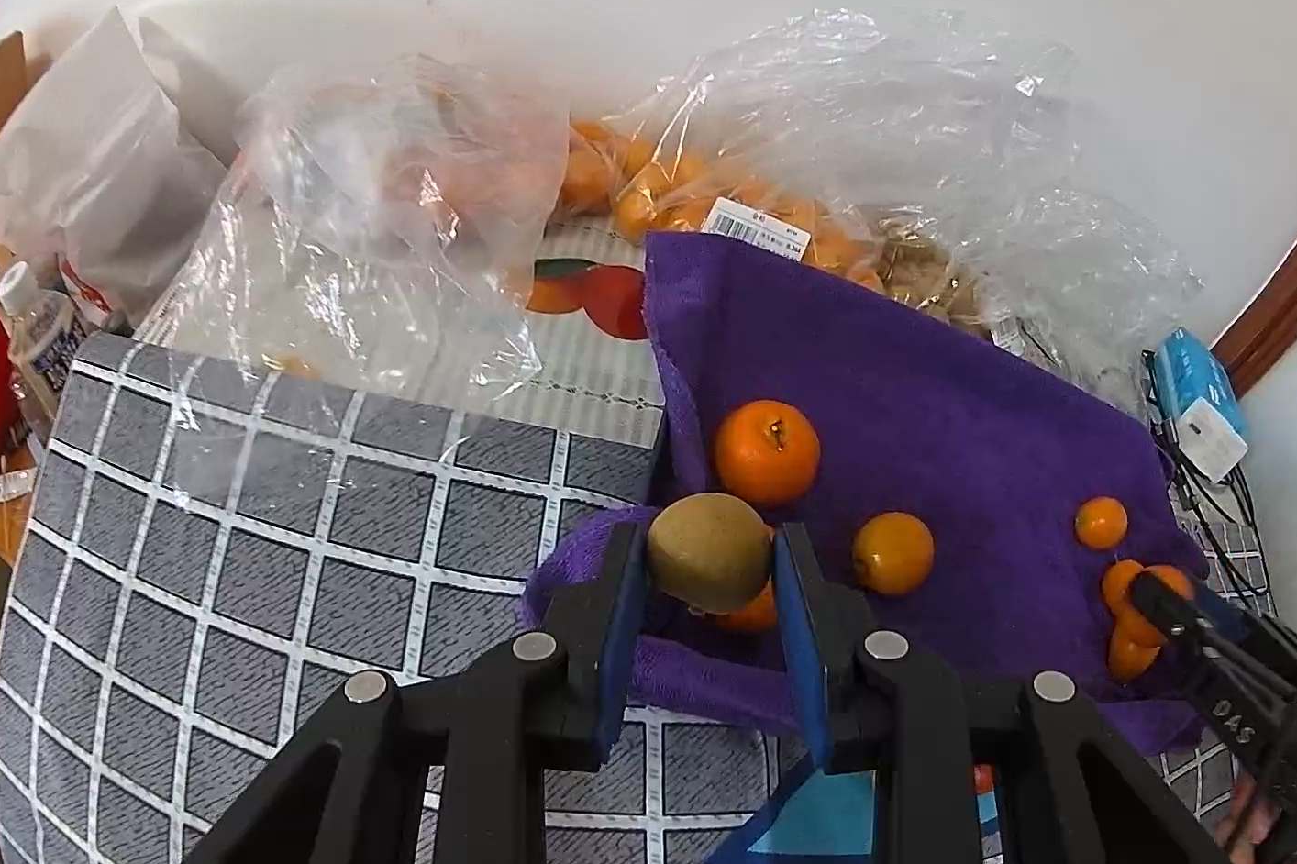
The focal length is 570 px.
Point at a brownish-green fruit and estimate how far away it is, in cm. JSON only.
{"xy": [708, 543], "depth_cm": 10.9}
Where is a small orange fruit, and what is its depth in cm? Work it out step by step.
Location: (764, 448)
Edges: (714, 452), (819, 452)
Size in pixels = 819 - 714 = 105 px
True size ~ 4.1 cm
Distance = focal length * true size / size in pixels = 570 * 4.1 / 105 = 22.3 cm
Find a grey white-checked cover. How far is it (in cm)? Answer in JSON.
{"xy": [327, 576], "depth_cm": 15.7}
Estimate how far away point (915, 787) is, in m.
0.048
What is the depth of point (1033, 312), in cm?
32.4
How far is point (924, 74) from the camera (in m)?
0.268
